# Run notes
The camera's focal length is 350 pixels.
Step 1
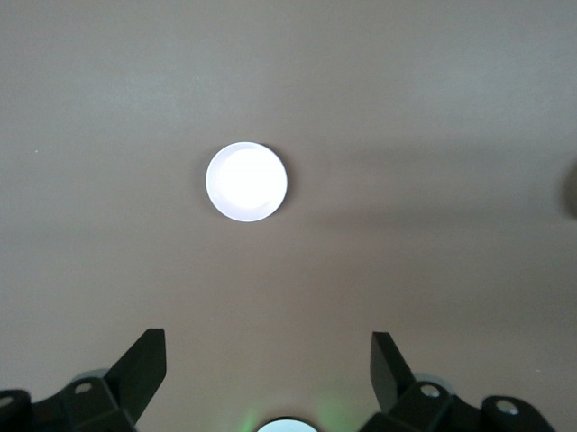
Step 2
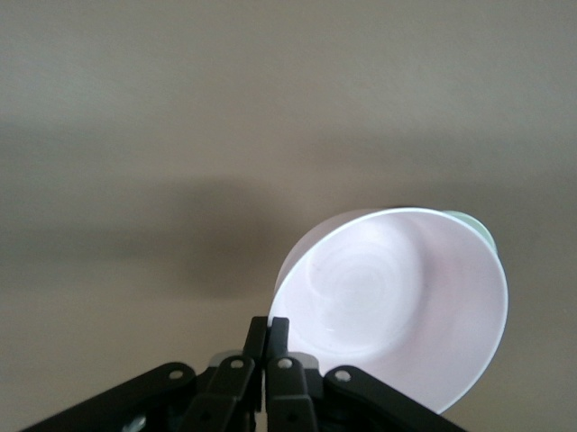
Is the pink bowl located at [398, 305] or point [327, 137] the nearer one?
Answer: pink bowl located at [398, 305]
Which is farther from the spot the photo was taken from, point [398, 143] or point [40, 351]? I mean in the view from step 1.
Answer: point [40, 351]
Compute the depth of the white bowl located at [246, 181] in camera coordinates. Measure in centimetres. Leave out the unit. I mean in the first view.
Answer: 55.3
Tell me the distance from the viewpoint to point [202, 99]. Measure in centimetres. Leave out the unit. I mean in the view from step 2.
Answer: 29.8
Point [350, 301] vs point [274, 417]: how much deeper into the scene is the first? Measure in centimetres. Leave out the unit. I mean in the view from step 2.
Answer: 12.4
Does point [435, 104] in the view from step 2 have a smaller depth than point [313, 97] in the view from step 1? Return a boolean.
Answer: true
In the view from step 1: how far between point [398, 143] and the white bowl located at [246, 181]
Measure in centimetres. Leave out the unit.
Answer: 24.5
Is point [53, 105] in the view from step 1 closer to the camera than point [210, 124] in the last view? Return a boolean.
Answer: false
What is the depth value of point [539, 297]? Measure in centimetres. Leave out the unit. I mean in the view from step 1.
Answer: 60.9
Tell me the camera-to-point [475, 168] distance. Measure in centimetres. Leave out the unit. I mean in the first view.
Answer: 55.1
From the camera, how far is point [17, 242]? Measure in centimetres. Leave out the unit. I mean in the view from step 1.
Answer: 58.3
